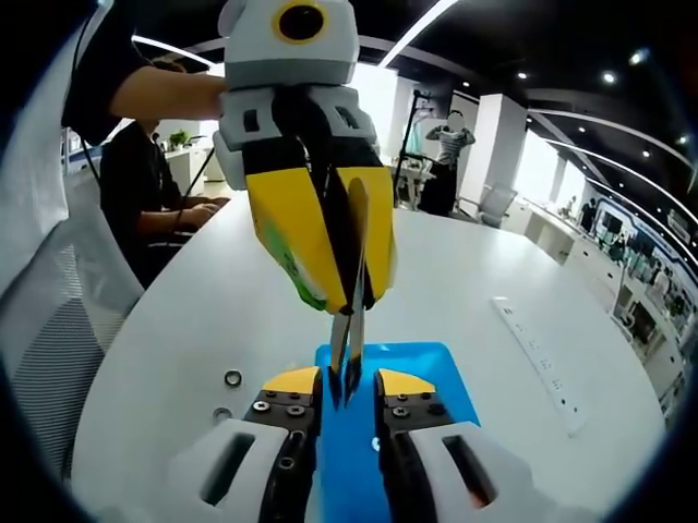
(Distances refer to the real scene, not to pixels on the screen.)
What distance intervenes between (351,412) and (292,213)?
7.30 inches

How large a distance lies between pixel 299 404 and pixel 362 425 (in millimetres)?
134

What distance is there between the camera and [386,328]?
0.280 meters

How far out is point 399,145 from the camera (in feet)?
12.535

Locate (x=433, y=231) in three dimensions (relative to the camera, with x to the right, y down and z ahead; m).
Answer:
(0.231, -0.098, 0.606)

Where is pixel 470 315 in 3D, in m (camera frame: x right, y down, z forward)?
(0.189, 0.076, 0.322)

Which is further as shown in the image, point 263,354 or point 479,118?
point 479,118

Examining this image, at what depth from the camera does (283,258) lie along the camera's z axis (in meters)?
0.073

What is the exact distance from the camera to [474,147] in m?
3.442

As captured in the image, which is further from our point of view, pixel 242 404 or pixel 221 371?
pixel 221 371

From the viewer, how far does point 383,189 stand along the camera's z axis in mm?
78

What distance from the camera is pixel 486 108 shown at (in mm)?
2903

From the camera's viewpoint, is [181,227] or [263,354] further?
[181,227]

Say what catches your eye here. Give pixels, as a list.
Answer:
- grey chair (56,326)

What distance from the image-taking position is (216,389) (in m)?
0.169

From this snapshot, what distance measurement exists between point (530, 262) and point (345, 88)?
2.476 feet

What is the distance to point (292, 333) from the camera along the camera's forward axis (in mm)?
250
